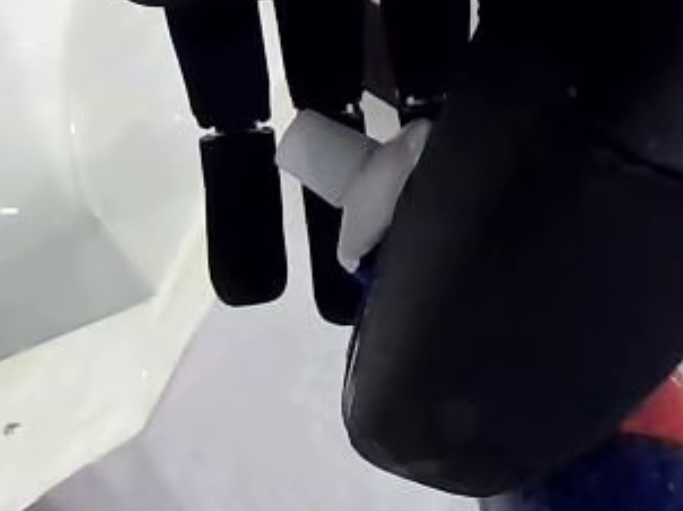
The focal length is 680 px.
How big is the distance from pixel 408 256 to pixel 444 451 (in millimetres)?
28

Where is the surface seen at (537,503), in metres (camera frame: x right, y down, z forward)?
(0.026, 0.032, 0.092)

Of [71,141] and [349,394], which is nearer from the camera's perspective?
[349,394]

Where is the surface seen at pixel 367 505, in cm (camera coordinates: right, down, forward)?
(2.4, 21.6, 62.6)

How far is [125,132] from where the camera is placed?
0.500 m

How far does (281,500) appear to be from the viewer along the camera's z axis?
656 millimetres

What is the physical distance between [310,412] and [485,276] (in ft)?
1.931

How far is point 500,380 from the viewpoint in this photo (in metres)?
0.071

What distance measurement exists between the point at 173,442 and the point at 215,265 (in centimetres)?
58.5

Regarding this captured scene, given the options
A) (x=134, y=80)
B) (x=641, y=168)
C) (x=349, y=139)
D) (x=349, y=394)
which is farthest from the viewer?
(x=134, y=80)

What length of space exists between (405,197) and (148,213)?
1.566 feet

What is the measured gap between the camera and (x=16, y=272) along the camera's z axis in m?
0.431

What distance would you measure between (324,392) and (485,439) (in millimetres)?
555

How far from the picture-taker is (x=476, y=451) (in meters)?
0.080

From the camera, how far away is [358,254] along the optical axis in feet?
0.411

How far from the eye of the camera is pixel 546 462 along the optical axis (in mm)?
80

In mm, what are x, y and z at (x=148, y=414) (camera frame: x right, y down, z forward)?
(-183, 150, 691)

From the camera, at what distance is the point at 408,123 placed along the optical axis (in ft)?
0.409

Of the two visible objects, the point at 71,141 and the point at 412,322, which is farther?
the point at 71,141

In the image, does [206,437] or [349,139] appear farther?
[206,437]

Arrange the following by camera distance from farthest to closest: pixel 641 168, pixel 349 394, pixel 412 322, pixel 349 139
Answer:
pixel 349 139 → pixel 349 394 → pixel 412 322 → pixel 641 168

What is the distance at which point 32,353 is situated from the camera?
17.97 inches

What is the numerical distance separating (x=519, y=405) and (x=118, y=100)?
1.557 feet
